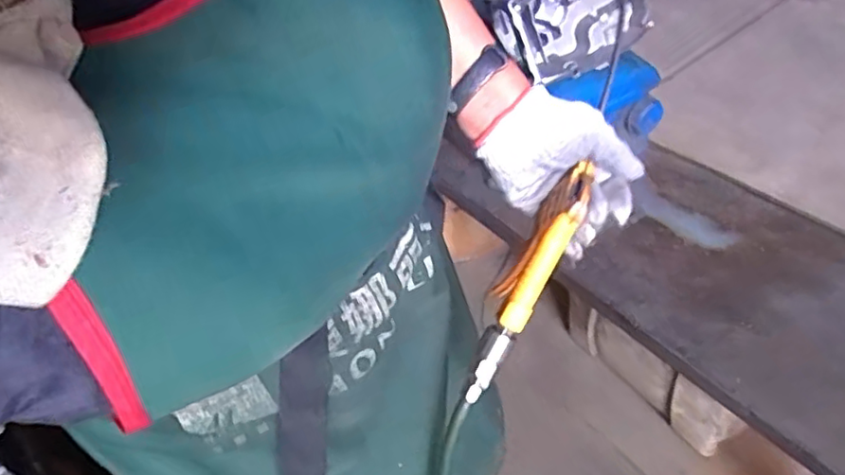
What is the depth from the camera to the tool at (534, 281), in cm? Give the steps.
Opposite edges: (590, 162), (464, 395)
Real size across the view ≈ 21.3 cm
Size in pixels = √((590 − 464)² + (395 − 162)²) = 265 px
Focal length ≈ 620 px
Distance = focal length × real size / size in pixels = 620 × 21.3 / 265 = 49.8 cm
